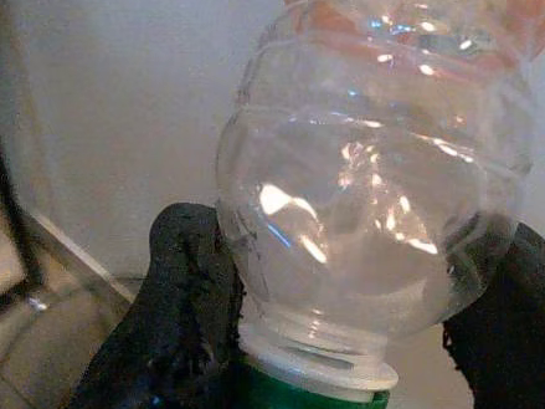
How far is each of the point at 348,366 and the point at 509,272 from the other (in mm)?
27

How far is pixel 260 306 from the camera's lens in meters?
0.076

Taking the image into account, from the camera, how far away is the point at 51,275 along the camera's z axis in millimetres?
899

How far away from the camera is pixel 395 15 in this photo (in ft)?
0.222

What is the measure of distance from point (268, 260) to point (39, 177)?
83.6 centimetres

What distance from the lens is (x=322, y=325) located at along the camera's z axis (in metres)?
0.073

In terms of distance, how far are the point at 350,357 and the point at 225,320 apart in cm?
1.9

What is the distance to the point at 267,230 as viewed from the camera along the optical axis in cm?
7.3

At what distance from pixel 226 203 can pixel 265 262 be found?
0.44 inches

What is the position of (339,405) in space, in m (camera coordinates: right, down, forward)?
(0.010, 0.028, 0.071)

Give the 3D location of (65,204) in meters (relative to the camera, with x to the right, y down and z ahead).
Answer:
(-0.324, -0.001, 0.811)

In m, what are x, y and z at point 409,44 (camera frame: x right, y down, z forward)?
(0.019, -0.022, 0.067)

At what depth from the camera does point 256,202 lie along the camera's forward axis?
2.89 inches

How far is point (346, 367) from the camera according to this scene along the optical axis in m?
0.072

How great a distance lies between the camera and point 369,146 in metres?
0.069

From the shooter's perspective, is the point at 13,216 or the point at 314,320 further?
the point at 13,216

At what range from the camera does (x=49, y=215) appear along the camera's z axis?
876mm

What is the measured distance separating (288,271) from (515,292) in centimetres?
3.3
